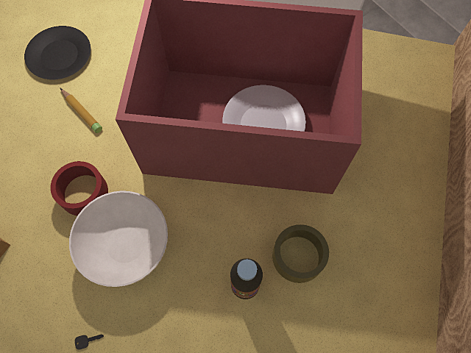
Measured from the camera, the marker located at (x=82, y=112) is 93.7 cm away.
In this photo, of the plate located at (x=57, y=52) and the surface at (x=330, y=48), the one closer to the camera is the surface at (x=330, y=48).
Measured from the camera, the key located at (x=85, y=340) is 78.1 cm away.
The distance of the surface at (x=314, y=127) from the key located at (x=85, y=340) is about 59.6 cm.
The 3D distance between the surface at (x=446, y=343) and the plate located at (x=57, y=52) comes to 96.7 cm.
From where the picture was taken, the surface at (x=322, y=152) is about 72.4 cm away.
The depth of the surface at (x=314, y=127) exceeds that of the surface at (x=446, y=343) by 19.5 cm.
